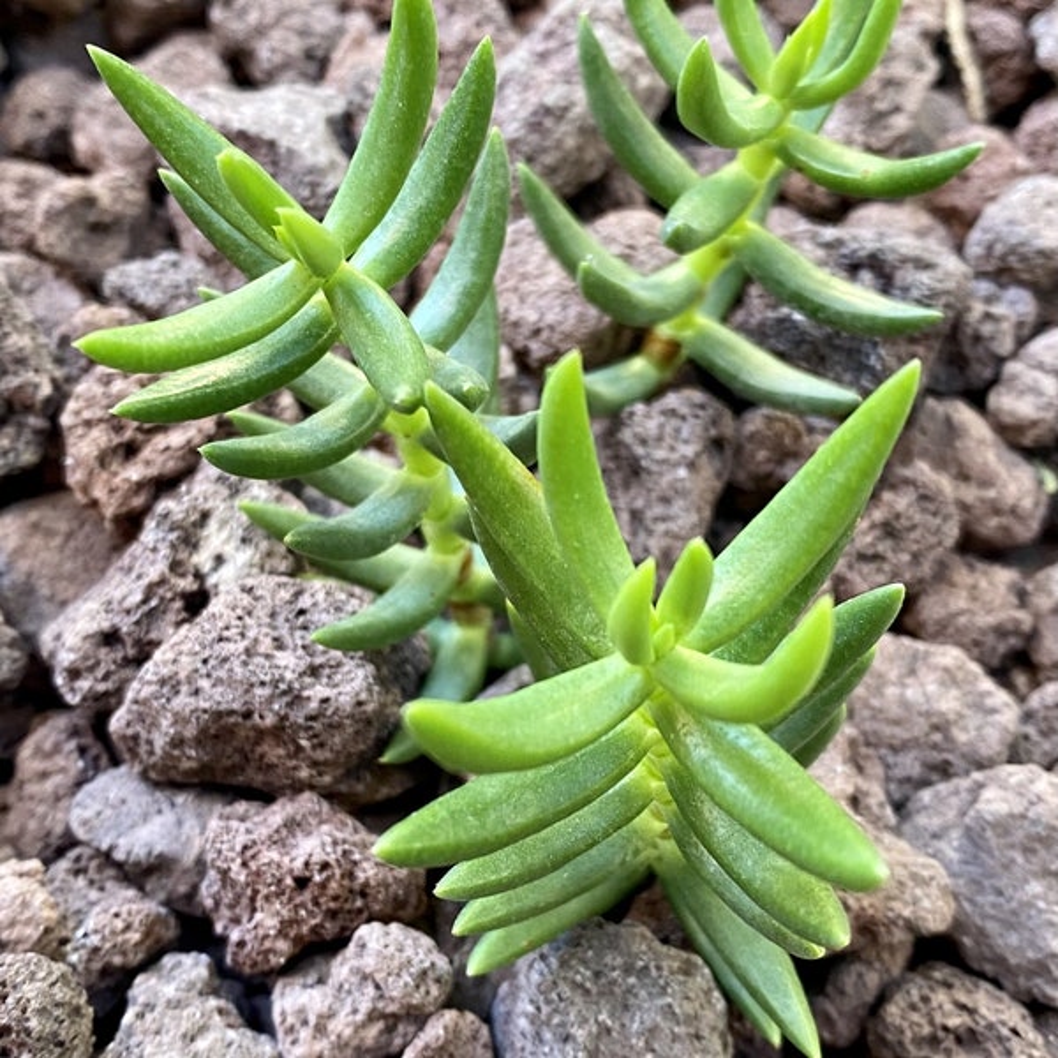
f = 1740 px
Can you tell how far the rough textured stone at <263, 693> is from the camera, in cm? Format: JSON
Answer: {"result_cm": 13.9}
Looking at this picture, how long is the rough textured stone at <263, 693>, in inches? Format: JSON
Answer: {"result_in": 1.0}
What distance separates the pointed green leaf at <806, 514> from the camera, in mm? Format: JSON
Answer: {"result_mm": 109}
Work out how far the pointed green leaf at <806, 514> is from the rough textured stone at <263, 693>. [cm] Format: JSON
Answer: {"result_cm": 5.1}
